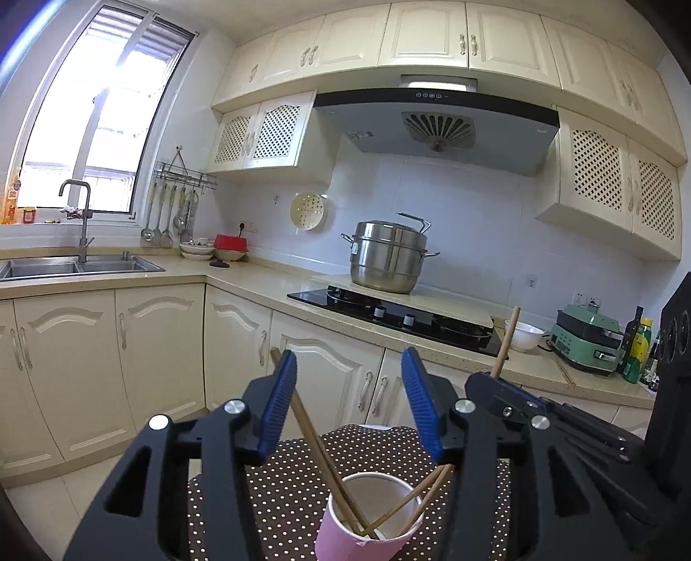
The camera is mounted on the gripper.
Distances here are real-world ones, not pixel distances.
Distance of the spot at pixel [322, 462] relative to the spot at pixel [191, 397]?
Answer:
around 1.229m
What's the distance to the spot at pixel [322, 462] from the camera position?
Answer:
around 0.171m
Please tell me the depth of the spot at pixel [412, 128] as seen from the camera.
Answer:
around 0.934m
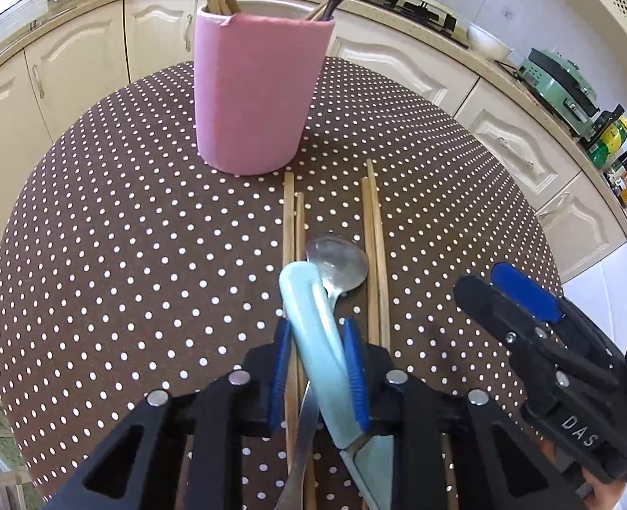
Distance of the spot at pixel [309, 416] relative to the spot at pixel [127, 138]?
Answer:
around 0.237m
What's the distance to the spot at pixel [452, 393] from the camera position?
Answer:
around 0.135m
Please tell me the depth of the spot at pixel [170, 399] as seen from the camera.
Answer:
around 0.064m
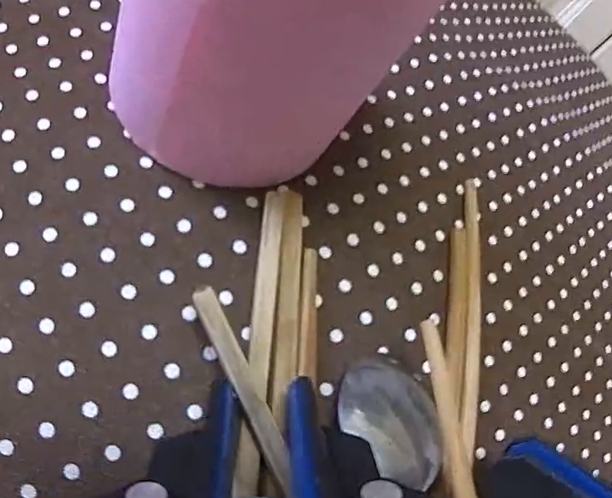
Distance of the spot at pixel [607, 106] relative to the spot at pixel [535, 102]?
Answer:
around 0.099m
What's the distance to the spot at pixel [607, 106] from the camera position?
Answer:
around 0.302m
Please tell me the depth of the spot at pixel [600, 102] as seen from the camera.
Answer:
around 0.300m
